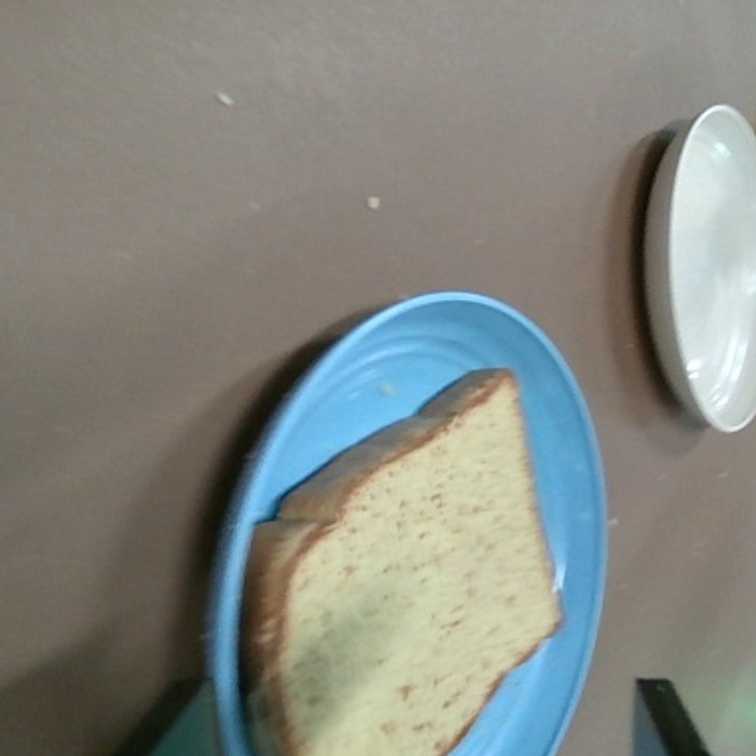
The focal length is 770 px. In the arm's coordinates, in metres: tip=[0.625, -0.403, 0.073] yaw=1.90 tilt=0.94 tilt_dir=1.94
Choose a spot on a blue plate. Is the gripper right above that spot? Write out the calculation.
Blue plate: pixel (424, 341)
Going straight down, the gripper lands at: (245, 642)
Error right in the image ~ 0.086 m
Error up in the image ~ 0.079 m
Image right, in the arm's axes = (cos(yaw), sin(yaw)) = (cos(1.90), sin(1.90)) = (-0.323, 0.946)
Image up, in the arm's axes = (-sin(yaw), cos(yaw)) = (-0.946, -0.323)
Move = error right * image right + error up * image up = 0.086 * (-0.323, 0.946) + 0.079 * (-0.946, -0.323) = (-0.103, 0.056) m
Goal = tip + move = (0.625, -0.403) + (-0.103, 0.056) = (0.522, -0.347) m
Distance to move = sqrt((-0.103)**2 + 0.056**2) = 0.117 m
Lined up (within 0.02 m)? 0.117 >= 0.02, so no
